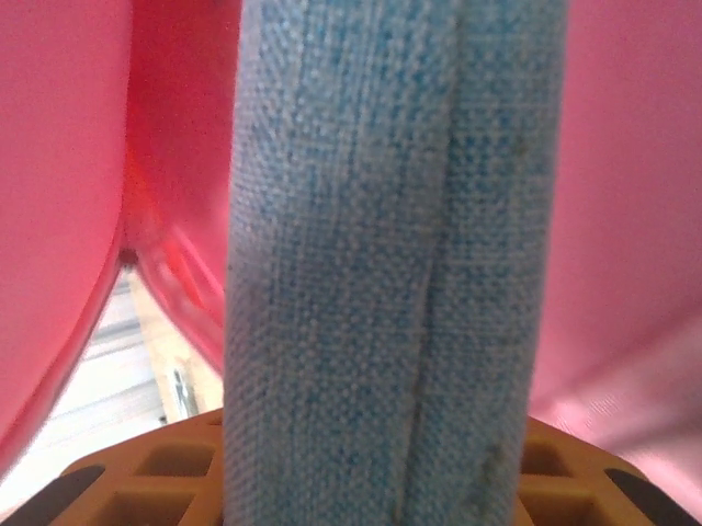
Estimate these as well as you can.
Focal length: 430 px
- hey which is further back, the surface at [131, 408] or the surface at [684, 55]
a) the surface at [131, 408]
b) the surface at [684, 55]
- a)
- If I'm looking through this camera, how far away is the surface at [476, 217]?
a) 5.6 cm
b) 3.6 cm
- a)
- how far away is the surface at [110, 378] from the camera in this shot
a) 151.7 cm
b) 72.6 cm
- b)
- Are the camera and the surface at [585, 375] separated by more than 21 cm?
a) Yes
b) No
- b)
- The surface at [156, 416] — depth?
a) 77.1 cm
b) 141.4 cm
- a)
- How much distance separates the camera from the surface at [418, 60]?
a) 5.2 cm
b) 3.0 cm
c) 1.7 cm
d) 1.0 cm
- a)
